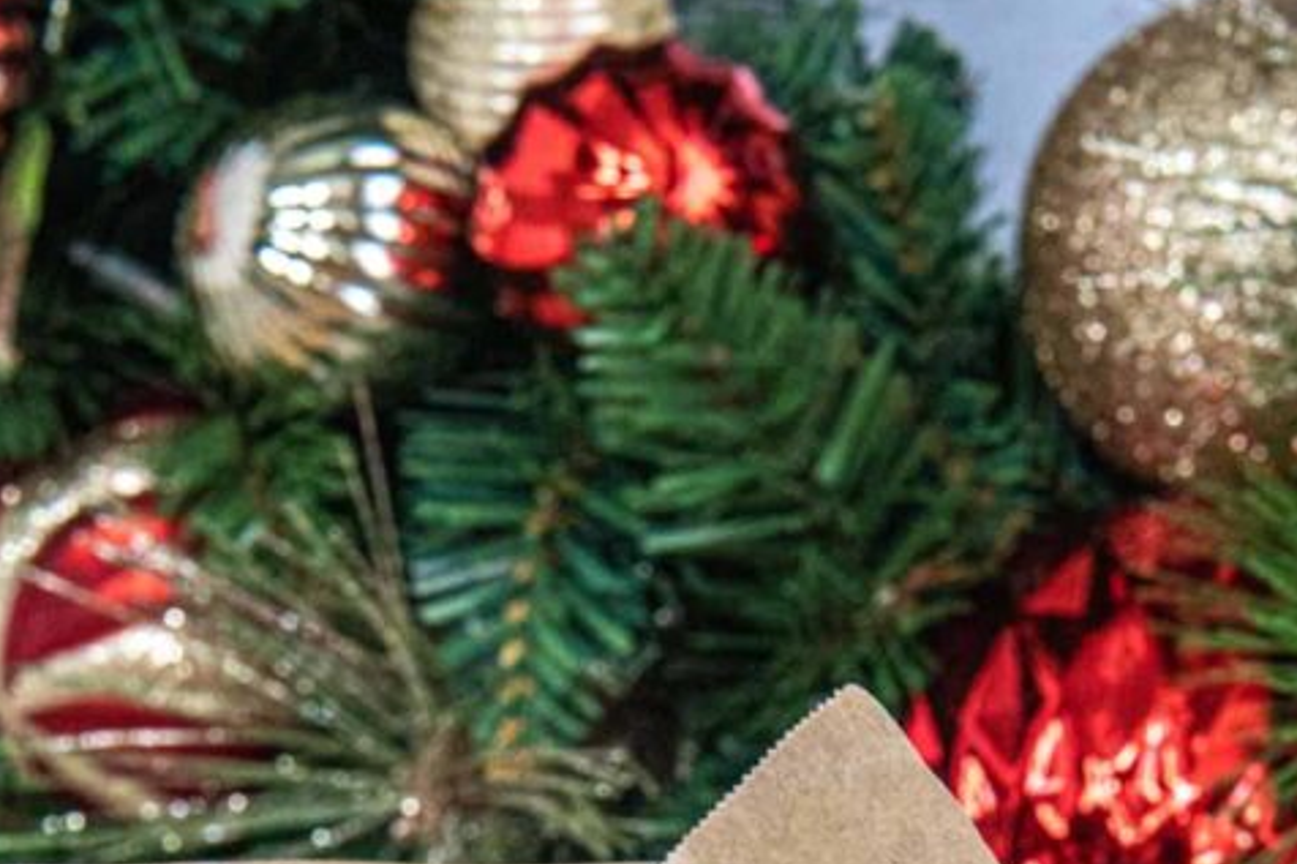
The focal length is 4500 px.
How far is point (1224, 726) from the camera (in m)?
0.634
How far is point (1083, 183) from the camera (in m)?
0.653
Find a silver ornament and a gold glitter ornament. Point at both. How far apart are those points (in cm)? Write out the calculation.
Silver ornament: pixel (331, 241), depth ≈ 67.3 cm
Gold glitter ornament: pixel (1205, 224), depth ≈ 64.1 cm
Gap in the image plane ≈ 12.8 cm
Depth gap = 67.3 - 64.1 = 3.2 cm
Distance = √(gap in the image plane² + depth gap²) = √(12.8² + 3.2²) = 13.2 cm
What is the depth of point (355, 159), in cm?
67.5
